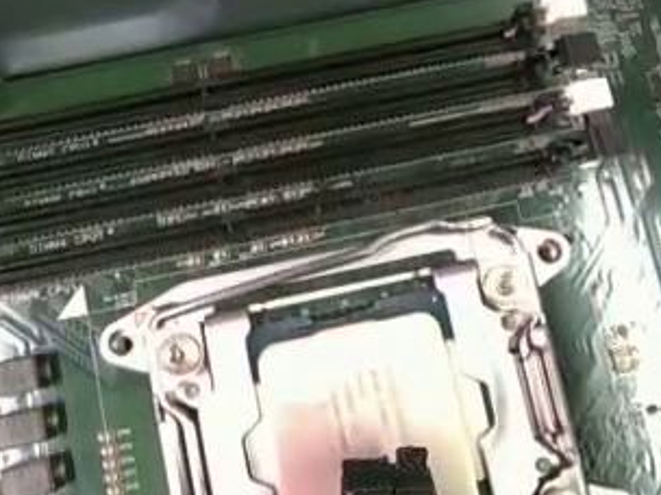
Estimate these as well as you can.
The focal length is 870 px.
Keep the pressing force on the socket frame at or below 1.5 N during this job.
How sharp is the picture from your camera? Rather soft and blurry
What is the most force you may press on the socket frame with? You may press with at most 1.5 N.
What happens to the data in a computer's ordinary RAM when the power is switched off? It is lost
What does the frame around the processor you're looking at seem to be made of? Shiny metal
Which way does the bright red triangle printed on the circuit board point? The triangle printed on the board is white, not red.
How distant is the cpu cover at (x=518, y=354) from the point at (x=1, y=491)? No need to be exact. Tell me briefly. roughly 4 in
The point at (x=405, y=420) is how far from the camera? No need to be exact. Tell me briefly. Estimated at 7 in.
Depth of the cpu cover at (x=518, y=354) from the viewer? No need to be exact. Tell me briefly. Somewhere near 7 in.
